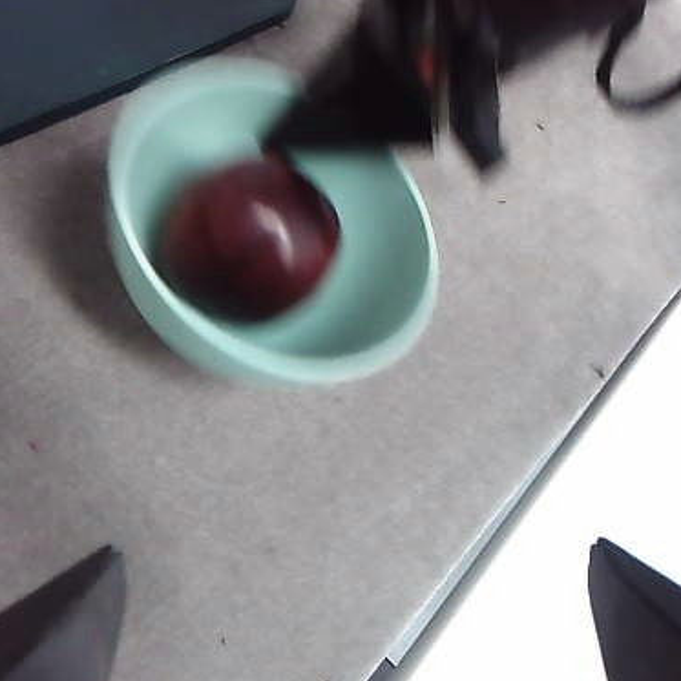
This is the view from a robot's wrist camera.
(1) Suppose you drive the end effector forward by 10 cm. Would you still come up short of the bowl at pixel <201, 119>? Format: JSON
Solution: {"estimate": true}
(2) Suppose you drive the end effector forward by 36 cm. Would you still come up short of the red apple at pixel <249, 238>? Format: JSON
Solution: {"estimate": false}
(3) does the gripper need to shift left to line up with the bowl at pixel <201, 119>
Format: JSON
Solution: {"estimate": true}
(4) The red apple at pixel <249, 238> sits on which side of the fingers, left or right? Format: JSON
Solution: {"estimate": "left"}
